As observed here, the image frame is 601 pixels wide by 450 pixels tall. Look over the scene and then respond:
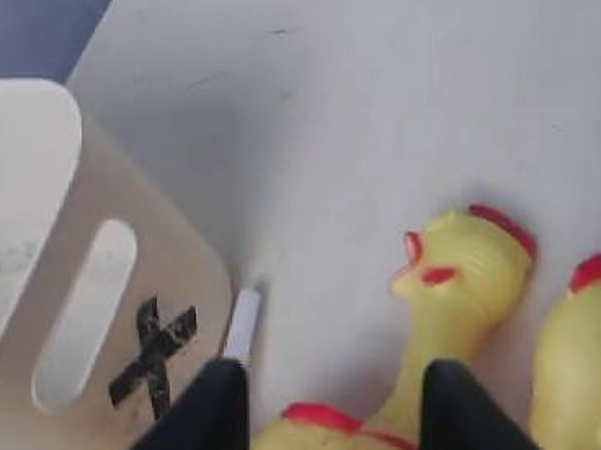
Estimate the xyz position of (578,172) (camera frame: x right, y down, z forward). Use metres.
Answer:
(0.135, -0.026, 0.387)

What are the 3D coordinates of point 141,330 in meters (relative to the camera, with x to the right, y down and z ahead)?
(-0.072, 0.048, 0.368)

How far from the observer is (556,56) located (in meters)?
0.429

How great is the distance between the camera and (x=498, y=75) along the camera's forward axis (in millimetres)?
439

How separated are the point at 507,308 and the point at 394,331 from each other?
0.065m

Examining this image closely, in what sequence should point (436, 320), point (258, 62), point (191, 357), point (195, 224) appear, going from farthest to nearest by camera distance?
point (258, 62) > point (195, 224) > point (191, 357) > point (436, 320)

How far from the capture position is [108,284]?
0.482 m

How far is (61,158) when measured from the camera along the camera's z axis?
0.423 m

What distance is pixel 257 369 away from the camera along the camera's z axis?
1.366ft

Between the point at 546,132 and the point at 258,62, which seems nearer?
the point at 546,132

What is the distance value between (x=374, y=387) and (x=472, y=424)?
0.953 ft

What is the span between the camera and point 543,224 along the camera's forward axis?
1.253 feet

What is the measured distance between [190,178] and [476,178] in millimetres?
189

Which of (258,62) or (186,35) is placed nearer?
(258,62)

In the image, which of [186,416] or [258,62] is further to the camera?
[258,62]

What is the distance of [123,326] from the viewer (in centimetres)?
35.9

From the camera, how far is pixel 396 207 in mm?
426

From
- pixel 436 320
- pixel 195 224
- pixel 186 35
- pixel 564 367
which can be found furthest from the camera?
pixel 186 35

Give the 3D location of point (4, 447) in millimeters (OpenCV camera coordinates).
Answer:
(-112, 84, 314)

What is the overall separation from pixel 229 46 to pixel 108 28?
0.444ft

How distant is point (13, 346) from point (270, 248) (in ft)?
0.580

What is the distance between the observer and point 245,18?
569 mm

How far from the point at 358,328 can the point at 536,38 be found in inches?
7.48
